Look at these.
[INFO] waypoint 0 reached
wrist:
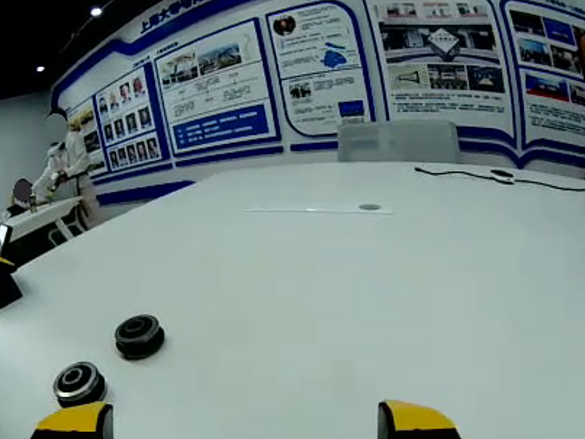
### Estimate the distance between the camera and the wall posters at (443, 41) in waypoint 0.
166 centimetres.

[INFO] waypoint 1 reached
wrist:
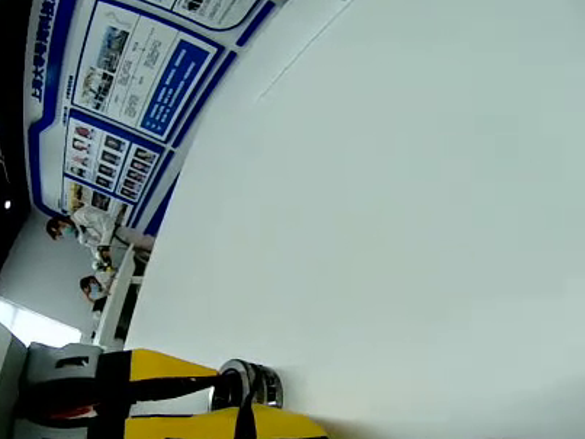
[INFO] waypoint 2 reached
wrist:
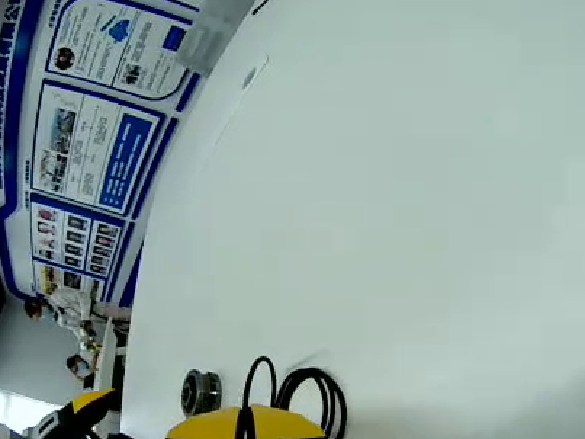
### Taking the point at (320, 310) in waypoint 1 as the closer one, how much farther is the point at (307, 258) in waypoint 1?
3 centimetres.

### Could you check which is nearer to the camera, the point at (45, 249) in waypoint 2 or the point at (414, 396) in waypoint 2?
The point at (414, 396) in waypoint 2.

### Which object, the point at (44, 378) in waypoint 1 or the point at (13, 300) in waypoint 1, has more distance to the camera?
The point at (13, 300) in waypoint 1.

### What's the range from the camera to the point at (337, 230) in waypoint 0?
45 centimetres.

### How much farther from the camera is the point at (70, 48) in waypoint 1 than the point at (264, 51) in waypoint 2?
129 centimetres.

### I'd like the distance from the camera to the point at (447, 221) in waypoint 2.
11 centimetres.

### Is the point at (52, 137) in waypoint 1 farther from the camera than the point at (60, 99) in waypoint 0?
No.

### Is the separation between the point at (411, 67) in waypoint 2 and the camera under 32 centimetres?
Yes.

